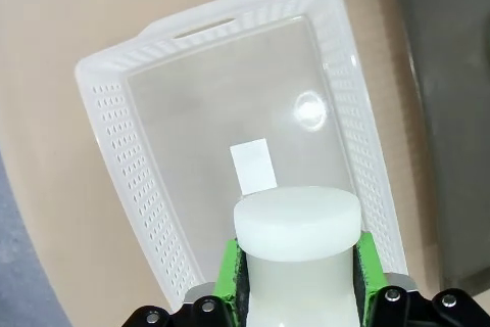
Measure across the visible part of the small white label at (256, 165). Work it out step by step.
Real span ≈ 3.4 cm
Edge pixels: (236, 171), (271, 162)
Span in the image = √((271 − 236)² + (171 − 162)²) = 36 px
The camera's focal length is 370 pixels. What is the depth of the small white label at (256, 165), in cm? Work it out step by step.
Distance from the camera = focal length × real span / span in the image = 370 × 3.4 / 36 = 34.9 cm
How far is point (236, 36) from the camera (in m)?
0.32
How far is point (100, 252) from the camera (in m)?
0.36
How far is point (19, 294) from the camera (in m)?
1.25
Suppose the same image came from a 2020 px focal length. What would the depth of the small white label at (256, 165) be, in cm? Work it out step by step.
Distance from the camera = focal length × real span / span in the image = 2020 × 3.4 / 36 = 190.8 cm
